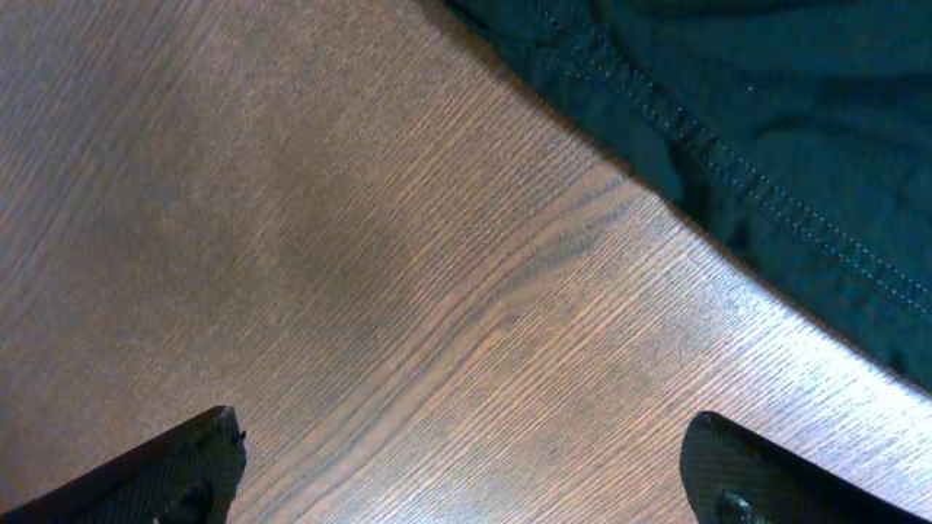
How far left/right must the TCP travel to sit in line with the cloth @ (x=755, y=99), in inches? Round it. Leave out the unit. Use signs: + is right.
+4
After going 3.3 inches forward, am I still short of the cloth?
yes
